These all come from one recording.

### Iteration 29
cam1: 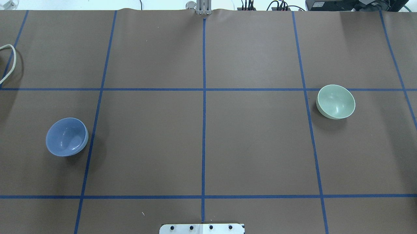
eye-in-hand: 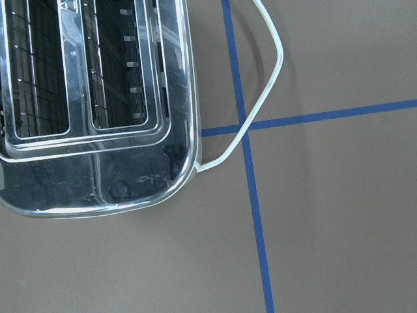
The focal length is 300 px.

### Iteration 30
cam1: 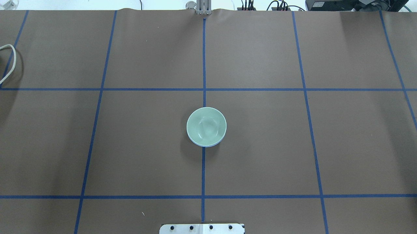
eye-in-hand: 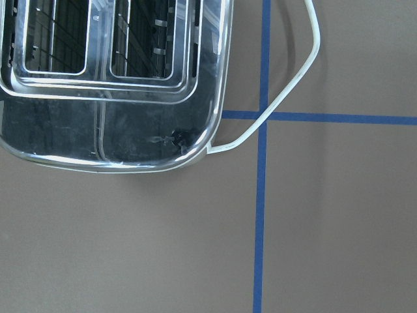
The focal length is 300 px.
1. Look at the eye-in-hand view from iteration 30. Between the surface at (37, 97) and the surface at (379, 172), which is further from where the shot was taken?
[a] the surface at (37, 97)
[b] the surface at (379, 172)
b
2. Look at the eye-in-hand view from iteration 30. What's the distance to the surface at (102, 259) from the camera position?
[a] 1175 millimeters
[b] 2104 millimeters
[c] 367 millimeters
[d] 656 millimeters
c
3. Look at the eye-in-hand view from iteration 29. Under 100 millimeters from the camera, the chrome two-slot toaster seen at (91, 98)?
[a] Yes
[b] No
b
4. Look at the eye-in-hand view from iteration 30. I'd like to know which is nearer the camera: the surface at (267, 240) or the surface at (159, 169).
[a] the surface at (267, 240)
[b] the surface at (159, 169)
b
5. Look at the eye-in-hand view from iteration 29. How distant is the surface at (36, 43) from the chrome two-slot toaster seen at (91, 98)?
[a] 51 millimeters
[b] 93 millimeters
b
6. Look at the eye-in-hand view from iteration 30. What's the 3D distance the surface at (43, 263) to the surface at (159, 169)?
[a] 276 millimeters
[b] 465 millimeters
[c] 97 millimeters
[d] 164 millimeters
a
